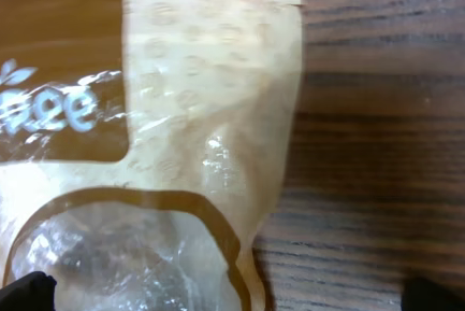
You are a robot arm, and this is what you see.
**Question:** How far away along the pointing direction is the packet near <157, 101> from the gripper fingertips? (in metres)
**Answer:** 0.022 metres

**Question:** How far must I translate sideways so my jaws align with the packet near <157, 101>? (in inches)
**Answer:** 0.9 inches left

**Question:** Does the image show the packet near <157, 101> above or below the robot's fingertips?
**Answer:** above

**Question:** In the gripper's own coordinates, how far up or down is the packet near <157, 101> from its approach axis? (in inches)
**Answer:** 1.8 inches up

